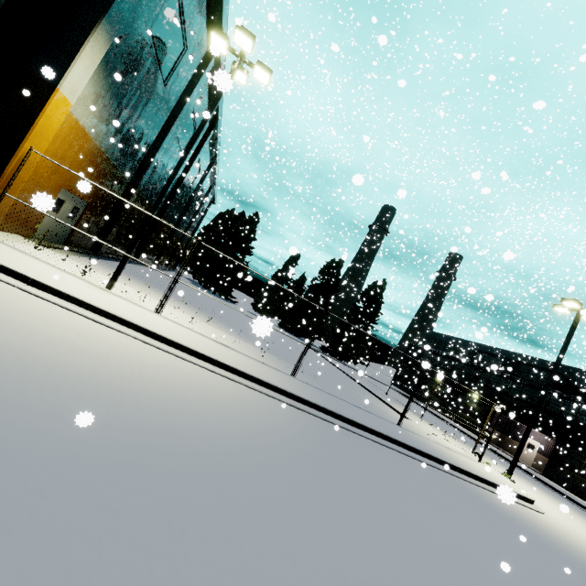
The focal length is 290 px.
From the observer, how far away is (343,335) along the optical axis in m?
39.2

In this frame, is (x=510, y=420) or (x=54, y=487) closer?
(x=54, y=487)

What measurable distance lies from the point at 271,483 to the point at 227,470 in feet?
2.40

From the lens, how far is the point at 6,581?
1876 mm

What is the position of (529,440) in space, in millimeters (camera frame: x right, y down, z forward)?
(24916, 15566, 30844)

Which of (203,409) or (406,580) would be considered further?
(203,409)

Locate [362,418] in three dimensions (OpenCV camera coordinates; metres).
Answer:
(2.52, 4.59, 10.69)

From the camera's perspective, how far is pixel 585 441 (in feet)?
83.9

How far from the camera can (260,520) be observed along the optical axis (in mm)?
3533

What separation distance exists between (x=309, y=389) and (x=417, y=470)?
4164 millimetres

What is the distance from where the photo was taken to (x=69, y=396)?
13.0ft

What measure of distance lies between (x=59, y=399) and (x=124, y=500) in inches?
70.2

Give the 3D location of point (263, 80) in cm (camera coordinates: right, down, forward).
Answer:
(-115, -822, 1131)

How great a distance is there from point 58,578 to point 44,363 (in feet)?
11.0

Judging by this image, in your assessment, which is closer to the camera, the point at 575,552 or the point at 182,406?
the point at 182,406

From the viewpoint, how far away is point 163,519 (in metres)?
2.88

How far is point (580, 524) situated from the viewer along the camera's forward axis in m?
13.9

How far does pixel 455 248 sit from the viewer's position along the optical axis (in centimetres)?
758

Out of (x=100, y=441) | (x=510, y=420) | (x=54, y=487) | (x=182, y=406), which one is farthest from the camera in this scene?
(x=510, y=420)

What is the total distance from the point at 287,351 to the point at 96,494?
18134 mm

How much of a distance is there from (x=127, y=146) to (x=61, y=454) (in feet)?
57.1

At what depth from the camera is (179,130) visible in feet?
72.5

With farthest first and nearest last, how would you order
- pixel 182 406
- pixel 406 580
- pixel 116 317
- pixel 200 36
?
pixel 200 36 > pixel 116 317 > pixel 182 406 > pixel 406 580
